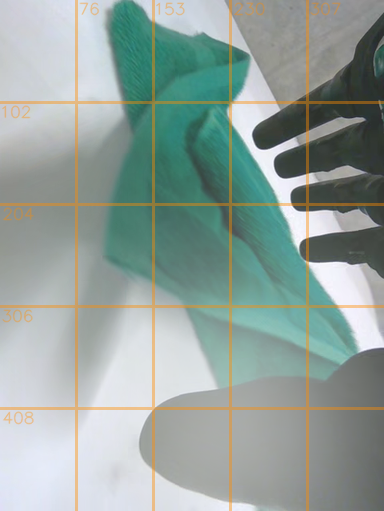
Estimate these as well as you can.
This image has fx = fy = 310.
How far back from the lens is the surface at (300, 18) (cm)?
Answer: 53.8 cm
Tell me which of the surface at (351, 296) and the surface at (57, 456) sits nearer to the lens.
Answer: the surface at (57, 456)
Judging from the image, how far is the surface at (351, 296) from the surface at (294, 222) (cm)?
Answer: 28.1 cm
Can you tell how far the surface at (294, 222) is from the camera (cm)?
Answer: 44.2 cm
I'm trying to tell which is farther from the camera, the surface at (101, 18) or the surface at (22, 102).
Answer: the surface at (101, 18)
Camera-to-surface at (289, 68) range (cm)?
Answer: 59.3 cm
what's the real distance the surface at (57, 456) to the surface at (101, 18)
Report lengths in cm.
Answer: 27.6 cm
